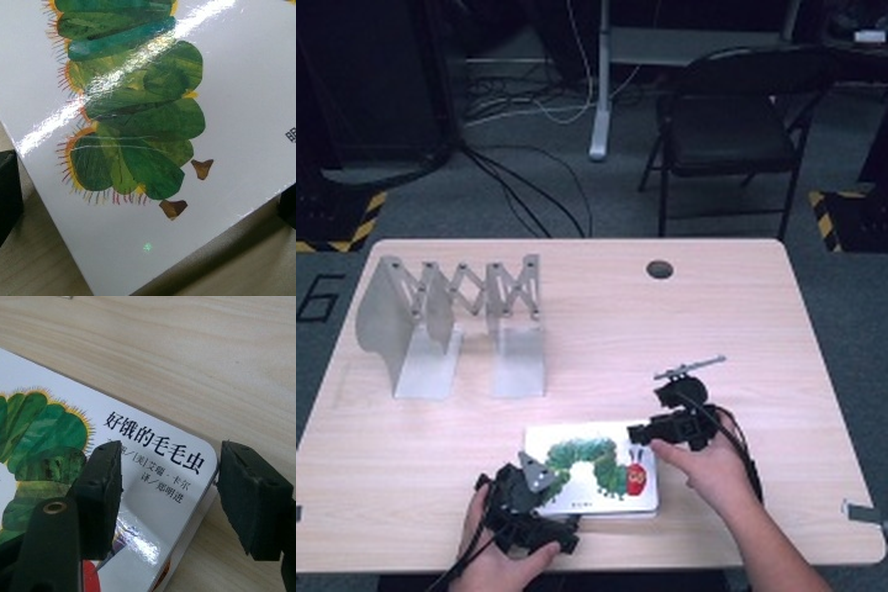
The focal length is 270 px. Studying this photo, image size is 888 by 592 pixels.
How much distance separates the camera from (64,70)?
8.0 centimetres

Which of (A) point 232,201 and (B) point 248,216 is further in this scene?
(B) point 248,216

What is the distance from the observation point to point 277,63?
0.081 meters

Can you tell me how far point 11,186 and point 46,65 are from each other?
3.8 cm

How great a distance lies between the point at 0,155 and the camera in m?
0.075

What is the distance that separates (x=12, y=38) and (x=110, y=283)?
8.0 cm

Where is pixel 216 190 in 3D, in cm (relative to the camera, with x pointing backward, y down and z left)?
(-7.2, 1.1, -1.8)

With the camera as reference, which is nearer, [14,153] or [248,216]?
[14,153]

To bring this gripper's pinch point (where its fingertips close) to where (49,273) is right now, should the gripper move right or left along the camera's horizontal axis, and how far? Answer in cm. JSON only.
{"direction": "left", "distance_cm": 3.4}

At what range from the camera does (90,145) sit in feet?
0.246

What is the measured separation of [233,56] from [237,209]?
0.146ft

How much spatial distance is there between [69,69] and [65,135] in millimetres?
21

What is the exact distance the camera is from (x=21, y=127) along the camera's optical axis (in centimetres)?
7.7

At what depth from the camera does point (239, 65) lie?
8.1 cm

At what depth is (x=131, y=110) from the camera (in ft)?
0.253

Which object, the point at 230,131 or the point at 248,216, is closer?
the point at 230,131

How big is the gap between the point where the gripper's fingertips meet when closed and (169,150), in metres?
0.040

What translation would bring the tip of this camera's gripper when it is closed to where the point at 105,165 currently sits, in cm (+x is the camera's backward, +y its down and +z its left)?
(4.0, -0.3, 1.3)

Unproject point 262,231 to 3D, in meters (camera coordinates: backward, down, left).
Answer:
(-0.096, 0.029, -0.040)

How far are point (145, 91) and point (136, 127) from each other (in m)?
0.011

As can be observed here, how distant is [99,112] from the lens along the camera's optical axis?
3.03 inches

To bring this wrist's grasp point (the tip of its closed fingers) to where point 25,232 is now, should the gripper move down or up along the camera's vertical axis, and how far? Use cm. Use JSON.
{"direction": "down", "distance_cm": 2.2}

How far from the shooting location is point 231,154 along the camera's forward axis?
0.075m

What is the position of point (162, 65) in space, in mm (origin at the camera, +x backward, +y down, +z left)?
(-81, -25, -4)

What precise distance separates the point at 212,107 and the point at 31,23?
64mm
